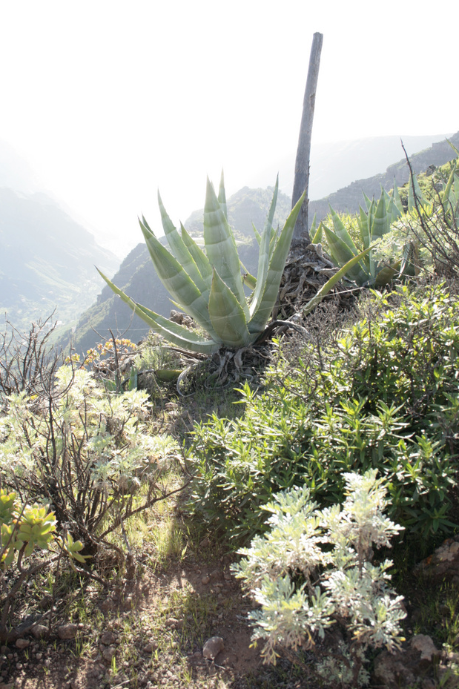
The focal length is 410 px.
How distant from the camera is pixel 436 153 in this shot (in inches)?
1683

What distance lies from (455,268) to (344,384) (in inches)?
60.4

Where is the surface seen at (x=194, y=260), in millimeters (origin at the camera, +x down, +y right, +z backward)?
(-969, -403, -4686)

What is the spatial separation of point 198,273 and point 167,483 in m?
2.47

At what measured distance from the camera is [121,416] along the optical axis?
215 cm

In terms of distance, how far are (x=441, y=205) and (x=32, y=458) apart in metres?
2.78

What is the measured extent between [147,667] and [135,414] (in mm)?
1220

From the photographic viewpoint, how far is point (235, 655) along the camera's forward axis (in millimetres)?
1601

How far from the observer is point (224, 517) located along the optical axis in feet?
6.73

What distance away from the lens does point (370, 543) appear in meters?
1.22

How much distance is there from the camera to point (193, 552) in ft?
7.12

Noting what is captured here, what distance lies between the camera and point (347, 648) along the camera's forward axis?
1.42 m

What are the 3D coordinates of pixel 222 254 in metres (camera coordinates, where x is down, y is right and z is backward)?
(-0.97, -0.07, -4.39)

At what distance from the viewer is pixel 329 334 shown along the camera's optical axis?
2.74 meters

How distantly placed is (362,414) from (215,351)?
270 centimetres

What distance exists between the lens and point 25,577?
1.63m

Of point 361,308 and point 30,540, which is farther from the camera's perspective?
point 361,308

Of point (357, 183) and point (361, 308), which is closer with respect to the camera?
point (361, 308)

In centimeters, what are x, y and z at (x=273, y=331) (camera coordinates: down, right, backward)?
(-14, 48, -444)

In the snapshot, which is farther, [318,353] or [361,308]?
[361,308]

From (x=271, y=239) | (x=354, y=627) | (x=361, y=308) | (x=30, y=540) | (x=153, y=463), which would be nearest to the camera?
(x=354, y=627)

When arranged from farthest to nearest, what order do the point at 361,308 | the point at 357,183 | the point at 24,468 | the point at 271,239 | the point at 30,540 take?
1. the point at 357,183
2. the point at 271,239
3. the point at 361,308
4. the point at 24,468
5. the point at 30,540

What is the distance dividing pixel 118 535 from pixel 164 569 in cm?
37
